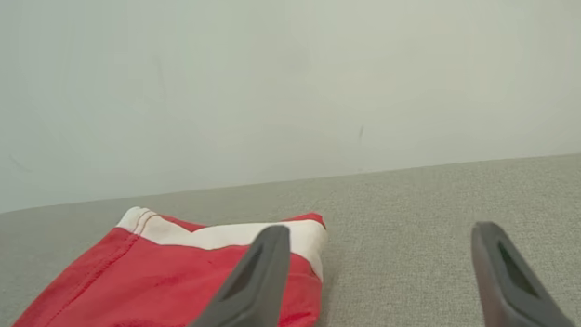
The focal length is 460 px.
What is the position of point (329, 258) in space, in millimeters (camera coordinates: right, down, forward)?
(28, 70, 336)

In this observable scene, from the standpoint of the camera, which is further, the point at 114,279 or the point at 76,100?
the point at 76,100

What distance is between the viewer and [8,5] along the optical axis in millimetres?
766

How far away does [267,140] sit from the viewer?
0.703 m

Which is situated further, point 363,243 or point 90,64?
point 90,64

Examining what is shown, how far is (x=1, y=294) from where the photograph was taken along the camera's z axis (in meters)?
0.422

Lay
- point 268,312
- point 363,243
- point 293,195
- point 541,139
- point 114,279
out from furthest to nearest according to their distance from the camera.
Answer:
1. point 541,139
2. point 293,195
3. point 363,243
4. point 114,279
5. point 268,312

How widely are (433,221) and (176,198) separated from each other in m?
0.315

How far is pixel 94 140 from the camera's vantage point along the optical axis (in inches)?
31.53

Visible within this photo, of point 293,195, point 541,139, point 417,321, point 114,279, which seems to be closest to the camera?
point 417,321

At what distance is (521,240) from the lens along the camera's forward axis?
0.953 feet

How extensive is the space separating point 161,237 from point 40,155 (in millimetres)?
607

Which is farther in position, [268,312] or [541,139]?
[541,139]

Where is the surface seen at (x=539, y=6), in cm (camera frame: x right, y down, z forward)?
(29.7, -19.3, 52.5)

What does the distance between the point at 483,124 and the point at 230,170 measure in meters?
0.385

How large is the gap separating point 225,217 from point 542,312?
395 mm

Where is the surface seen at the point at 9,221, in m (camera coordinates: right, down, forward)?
(-0.335, 0.074, 0.631)

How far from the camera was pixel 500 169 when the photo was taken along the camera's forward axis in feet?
1.372

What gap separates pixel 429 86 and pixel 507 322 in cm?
55.7

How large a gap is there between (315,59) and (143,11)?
9.47 inches

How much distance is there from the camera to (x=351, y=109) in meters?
0.645

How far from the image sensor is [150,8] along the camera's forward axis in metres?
0.693

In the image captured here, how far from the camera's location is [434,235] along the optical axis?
0.327 metres
